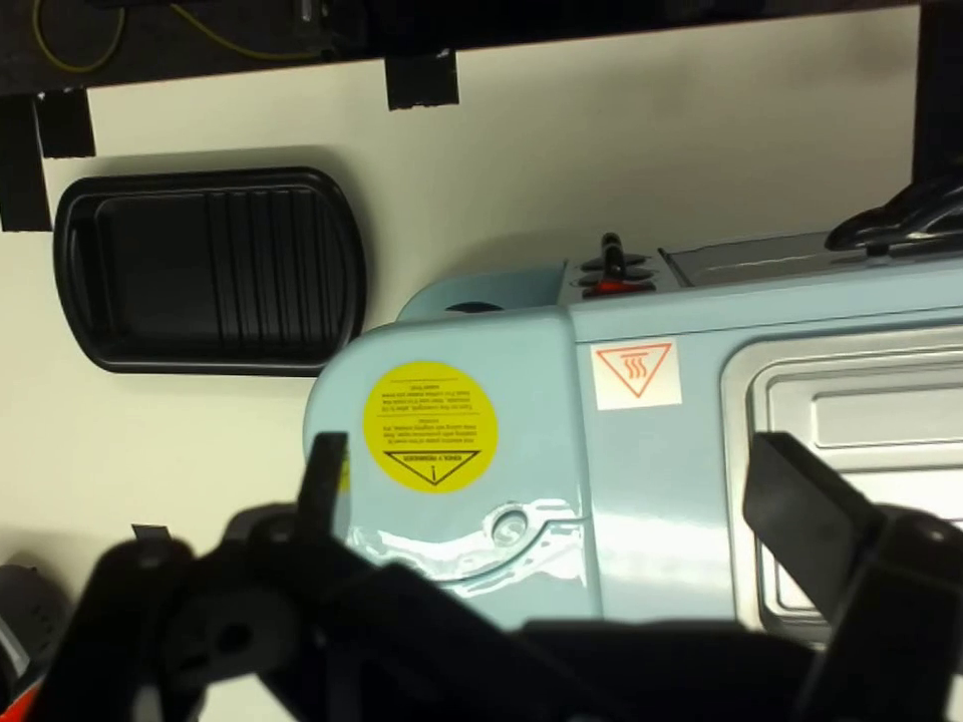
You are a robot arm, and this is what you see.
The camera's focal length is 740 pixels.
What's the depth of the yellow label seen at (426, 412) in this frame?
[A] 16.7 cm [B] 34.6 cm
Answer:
B
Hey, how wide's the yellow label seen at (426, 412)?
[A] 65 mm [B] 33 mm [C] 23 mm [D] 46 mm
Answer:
A
